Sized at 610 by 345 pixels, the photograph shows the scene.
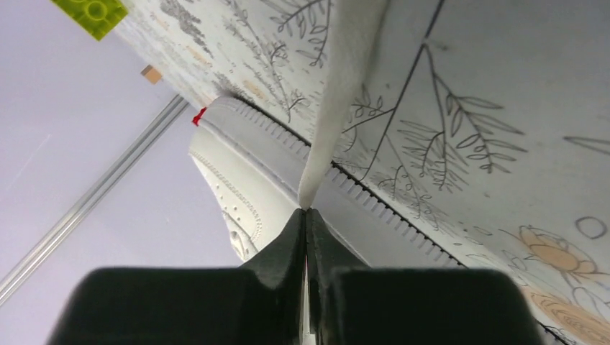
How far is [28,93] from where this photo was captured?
20.76 inches

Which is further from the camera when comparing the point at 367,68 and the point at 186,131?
the point at 186,131

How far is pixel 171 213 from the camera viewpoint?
830mm

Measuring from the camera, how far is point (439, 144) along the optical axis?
7.1 centimetres

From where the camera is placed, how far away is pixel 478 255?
0.120 m

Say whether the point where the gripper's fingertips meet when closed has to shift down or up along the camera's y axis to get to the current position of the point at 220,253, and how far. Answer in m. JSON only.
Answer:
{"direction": "down", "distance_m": 0.184}

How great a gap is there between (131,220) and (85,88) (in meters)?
0.368

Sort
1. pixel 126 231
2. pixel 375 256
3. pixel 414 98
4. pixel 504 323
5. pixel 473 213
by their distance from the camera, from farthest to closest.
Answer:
pixel 126 231
pixel 375 256
pixel 473 213
pixel 414 98
pixel 504 323

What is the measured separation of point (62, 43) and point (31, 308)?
0.696 metres

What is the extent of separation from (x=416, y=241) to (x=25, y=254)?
1.024 metres

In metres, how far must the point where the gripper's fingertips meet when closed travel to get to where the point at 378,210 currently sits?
0.035

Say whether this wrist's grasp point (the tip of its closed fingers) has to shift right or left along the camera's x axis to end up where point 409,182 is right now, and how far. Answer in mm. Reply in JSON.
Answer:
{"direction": "right", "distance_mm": 36}

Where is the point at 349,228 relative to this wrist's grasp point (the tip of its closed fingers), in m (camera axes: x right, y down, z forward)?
(0.021, 0.007, 0.001)

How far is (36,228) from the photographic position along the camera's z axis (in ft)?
2.504

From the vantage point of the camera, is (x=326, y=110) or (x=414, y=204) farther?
(x=414, y=204)

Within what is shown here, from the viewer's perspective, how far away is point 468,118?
0.055 meters

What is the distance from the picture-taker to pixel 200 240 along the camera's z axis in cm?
81.7

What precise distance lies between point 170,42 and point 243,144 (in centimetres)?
9.9

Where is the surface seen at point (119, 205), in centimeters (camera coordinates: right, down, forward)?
(-51.0, 8.1, 83.3)

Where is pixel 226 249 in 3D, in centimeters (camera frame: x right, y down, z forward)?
(-21.4, 19.1, 81.3)

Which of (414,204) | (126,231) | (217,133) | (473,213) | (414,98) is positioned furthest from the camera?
(126,231)

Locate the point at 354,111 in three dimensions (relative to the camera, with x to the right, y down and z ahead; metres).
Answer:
(0.013, -0.019, 0.089)

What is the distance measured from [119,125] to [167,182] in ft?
0.609

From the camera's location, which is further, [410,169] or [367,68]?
[410,169]

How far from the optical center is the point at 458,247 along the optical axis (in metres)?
0.129

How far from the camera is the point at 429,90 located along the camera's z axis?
2.24 inches

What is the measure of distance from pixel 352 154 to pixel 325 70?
5.3 cm
